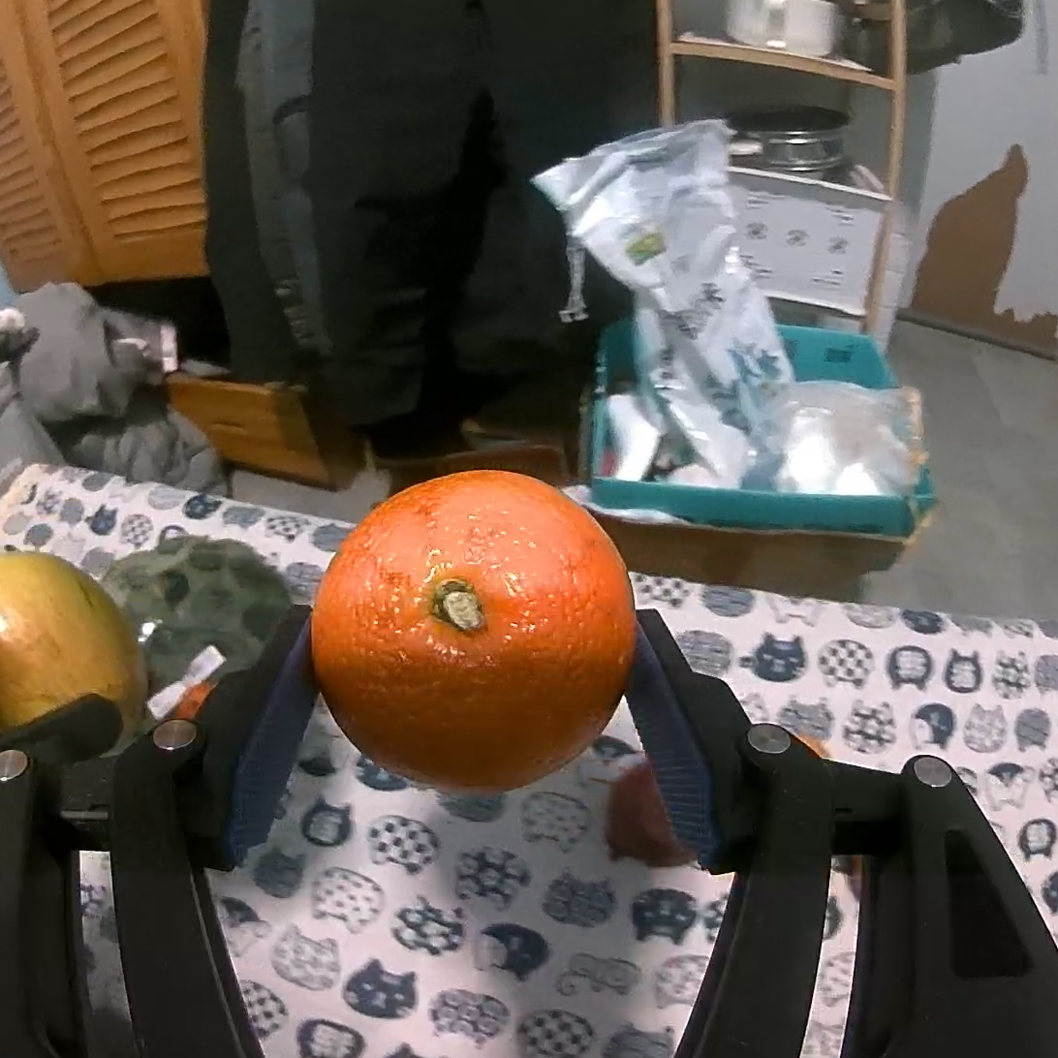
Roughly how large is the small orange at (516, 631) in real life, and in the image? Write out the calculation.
Physical size ≈ 5.6 cm
Endpoints: (311, 631), (635, 631)
Size in pixels = 635 - 311 = 324 px
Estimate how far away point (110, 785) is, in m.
0.063
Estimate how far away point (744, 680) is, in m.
0.350
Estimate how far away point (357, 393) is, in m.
0.652
